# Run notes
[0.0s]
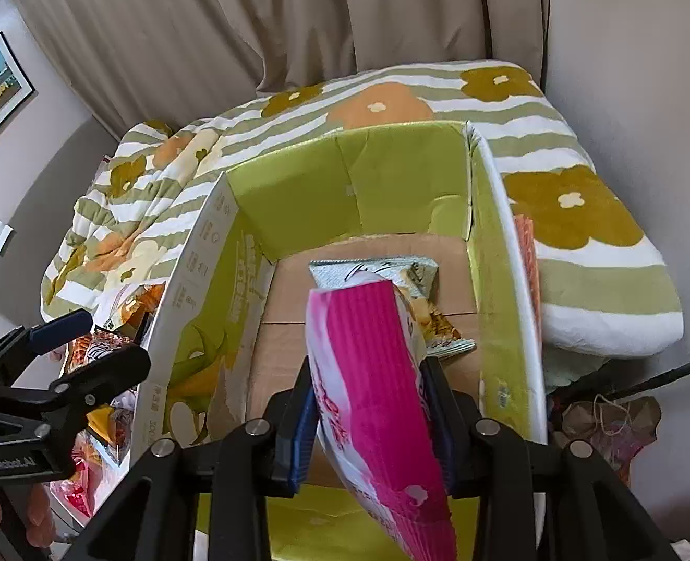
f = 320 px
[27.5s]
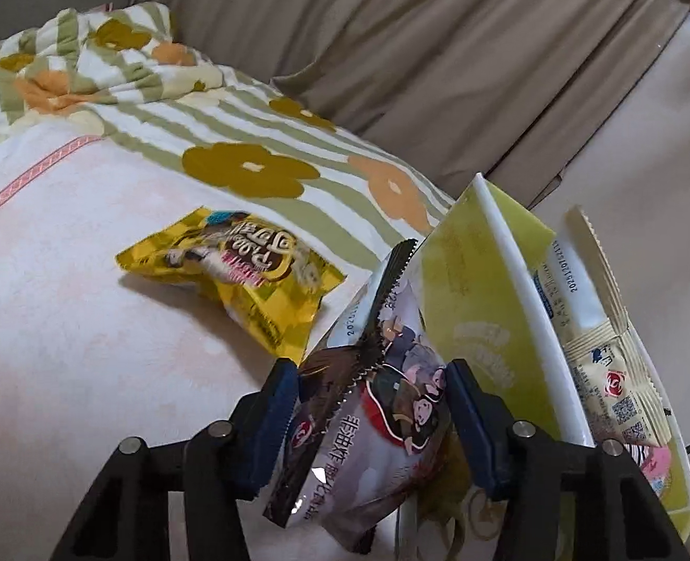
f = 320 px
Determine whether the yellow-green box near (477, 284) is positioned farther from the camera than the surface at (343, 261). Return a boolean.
false

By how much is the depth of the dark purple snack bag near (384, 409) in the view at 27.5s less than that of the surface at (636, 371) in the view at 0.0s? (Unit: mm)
254 millimeters

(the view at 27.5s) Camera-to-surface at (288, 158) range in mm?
roughly 683 millimeters

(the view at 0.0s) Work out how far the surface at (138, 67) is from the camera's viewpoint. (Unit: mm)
roughly 998 millimeters

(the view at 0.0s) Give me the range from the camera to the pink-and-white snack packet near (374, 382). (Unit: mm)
roughly 80 millimeters

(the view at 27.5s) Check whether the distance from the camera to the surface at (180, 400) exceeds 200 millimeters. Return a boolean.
false

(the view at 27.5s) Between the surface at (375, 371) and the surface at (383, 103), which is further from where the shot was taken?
the surface at (383, 103)

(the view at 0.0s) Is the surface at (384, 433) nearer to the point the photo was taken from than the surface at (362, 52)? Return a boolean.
true

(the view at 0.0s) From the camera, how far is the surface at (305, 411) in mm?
roughly 87 millimeters

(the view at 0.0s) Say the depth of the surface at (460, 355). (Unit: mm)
roughly 246 millimeters

